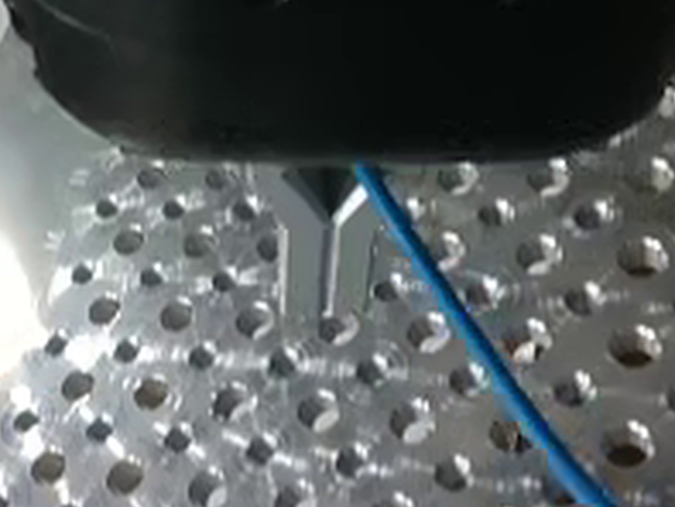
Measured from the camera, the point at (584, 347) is 20.8 cm away.
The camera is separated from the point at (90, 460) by 22.8 cm.
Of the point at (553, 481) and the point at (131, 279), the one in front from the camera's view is the point at (553, 481).
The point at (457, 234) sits 22.9 cm from the camera.
